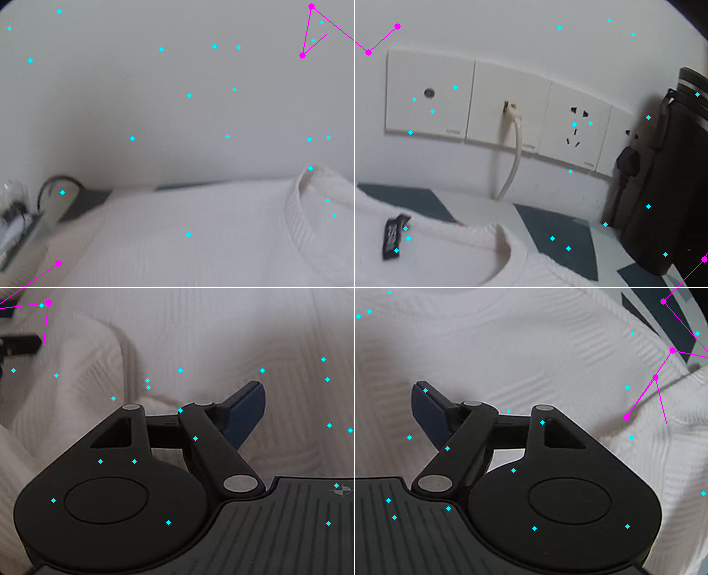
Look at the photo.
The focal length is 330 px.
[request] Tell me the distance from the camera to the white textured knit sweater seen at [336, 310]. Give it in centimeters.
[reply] Roughly 24.1 centimeters.
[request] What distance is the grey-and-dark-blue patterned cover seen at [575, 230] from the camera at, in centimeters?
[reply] 32.1 centimeters, roughly.
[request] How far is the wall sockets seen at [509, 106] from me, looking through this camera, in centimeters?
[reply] It's 26.0 centimeters away.
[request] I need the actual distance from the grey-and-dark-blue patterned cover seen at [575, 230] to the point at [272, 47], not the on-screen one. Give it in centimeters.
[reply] I'd say 39.4 centimeters.
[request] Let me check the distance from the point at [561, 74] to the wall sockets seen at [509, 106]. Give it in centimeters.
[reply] The distance is about 7.5 centimeters.
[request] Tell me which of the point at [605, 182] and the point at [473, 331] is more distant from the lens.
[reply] The farther one is the point at [605, 182].
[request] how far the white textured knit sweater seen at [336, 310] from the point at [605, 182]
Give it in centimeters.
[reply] They're about 36.4 centimeters apart.
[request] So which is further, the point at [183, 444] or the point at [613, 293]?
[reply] Probably the point at [613, 293].
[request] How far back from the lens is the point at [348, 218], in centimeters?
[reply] Somewhere near 31.5 centimeters.
